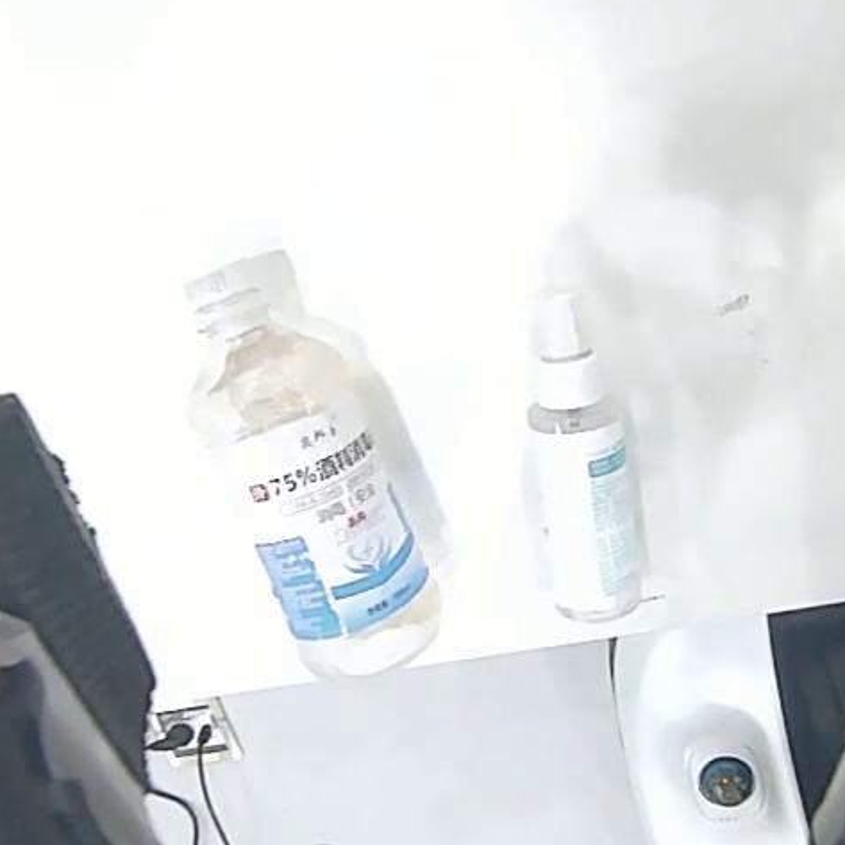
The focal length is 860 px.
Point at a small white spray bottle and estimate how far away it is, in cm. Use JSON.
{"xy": [583, 501], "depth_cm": 34.8}
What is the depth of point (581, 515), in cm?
35.1
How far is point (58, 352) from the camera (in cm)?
39.2
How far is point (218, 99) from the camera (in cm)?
34.6
